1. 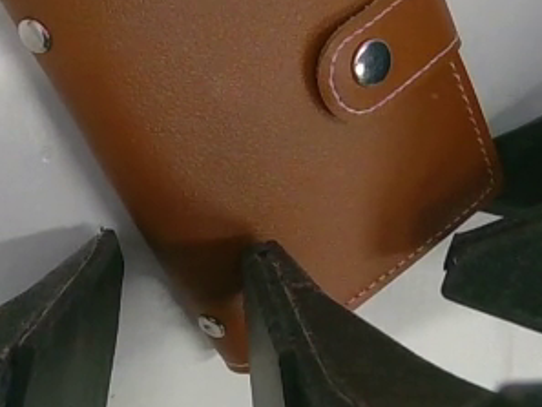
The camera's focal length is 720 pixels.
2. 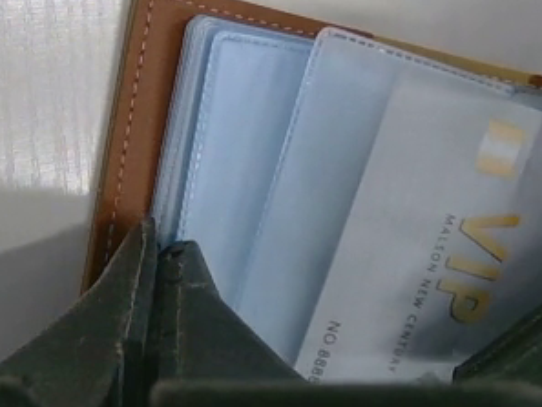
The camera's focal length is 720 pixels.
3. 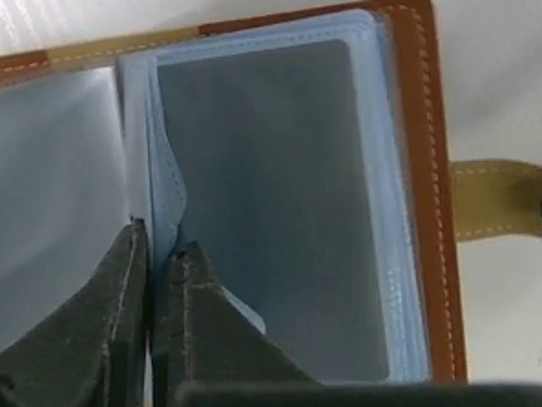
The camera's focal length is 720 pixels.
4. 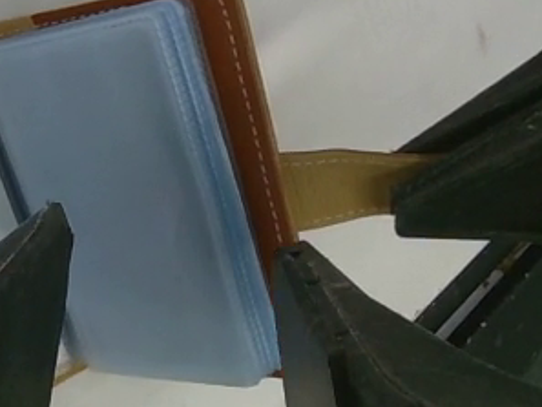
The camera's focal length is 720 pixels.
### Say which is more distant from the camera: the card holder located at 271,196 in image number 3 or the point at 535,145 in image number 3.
the point at 535,145 in image number 3

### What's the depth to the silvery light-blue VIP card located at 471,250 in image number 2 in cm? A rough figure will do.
about 16 cm

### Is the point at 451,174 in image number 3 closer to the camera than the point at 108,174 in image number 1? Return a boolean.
false

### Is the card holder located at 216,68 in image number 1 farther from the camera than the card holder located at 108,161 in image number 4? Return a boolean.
false

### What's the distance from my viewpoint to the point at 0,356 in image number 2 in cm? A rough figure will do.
about 14 cm

